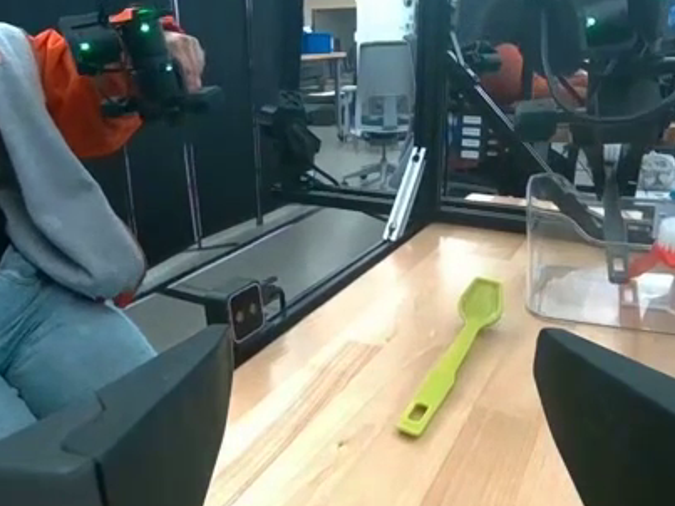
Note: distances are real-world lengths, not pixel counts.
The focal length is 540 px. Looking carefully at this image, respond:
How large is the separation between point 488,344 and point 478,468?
0.157 m

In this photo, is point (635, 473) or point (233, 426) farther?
point (233, 426)

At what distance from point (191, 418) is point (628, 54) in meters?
0.495

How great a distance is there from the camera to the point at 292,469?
13.33 inches

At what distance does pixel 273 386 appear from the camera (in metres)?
0.427

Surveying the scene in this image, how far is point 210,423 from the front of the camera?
0.091 m

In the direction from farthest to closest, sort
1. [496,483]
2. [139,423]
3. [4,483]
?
[496,483] → [139,423] → [4,483]

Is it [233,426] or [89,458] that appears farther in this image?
[233,426]

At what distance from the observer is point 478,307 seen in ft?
1.636

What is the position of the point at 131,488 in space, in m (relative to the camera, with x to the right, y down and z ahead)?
(-0.025, 0.029, 0.066)

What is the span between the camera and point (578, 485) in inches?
3.54

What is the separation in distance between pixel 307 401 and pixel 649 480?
0.350 meters

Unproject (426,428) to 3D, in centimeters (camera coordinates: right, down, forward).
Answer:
(6.1, 12.1, 37.0)

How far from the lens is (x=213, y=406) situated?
9.2cm

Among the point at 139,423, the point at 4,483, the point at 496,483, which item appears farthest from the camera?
the point at 496,483

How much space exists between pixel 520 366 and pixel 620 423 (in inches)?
15.09

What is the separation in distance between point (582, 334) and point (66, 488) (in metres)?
0.502

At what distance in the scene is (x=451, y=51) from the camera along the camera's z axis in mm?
821

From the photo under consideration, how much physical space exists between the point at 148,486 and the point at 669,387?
7.4cm

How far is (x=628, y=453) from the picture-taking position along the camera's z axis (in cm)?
7.6

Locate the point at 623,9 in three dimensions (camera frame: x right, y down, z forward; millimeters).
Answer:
(226, -192, 433)

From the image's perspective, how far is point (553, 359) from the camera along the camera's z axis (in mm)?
98
